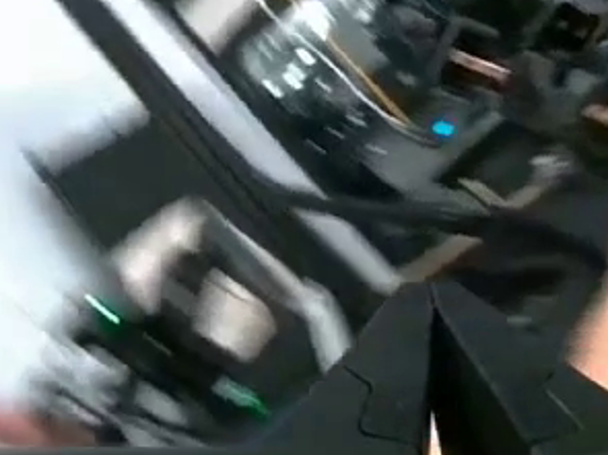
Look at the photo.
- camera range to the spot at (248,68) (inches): 111.2
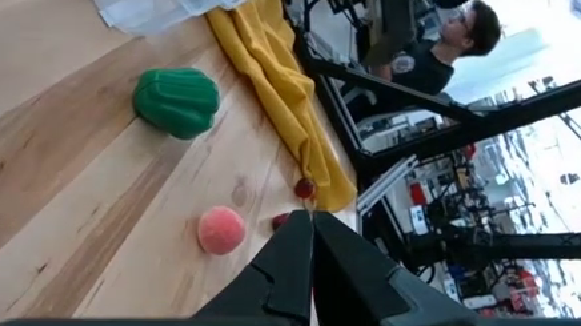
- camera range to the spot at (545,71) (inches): 140.9
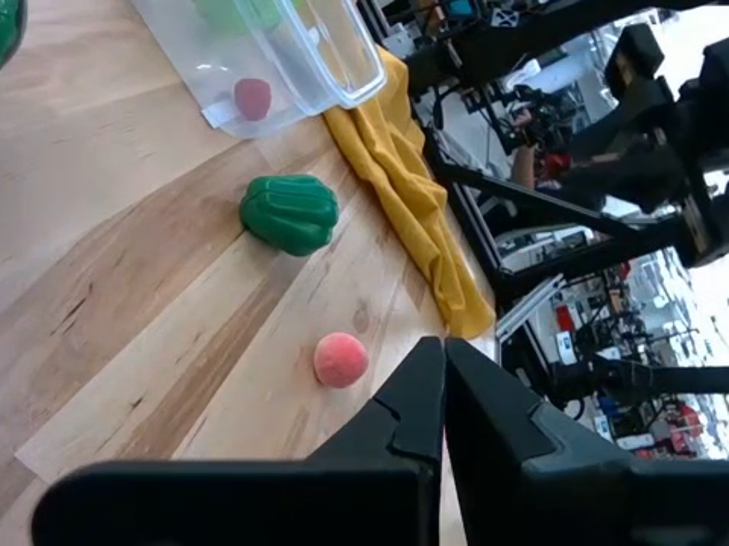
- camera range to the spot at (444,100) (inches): 28.9
